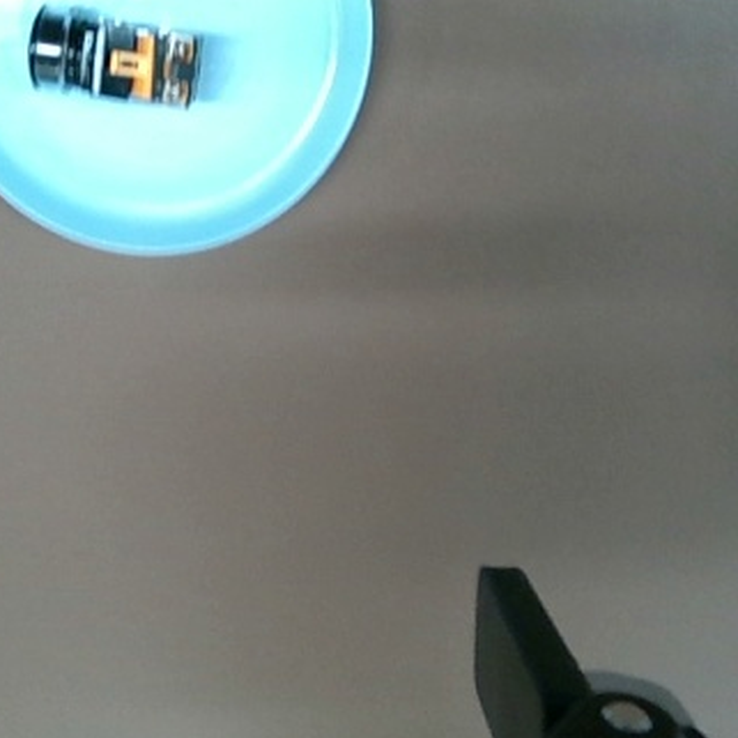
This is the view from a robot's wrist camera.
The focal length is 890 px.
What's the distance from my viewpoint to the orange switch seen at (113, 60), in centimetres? 35
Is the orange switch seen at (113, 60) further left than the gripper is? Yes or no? yes
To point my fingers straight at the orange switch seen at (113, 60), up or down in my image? up
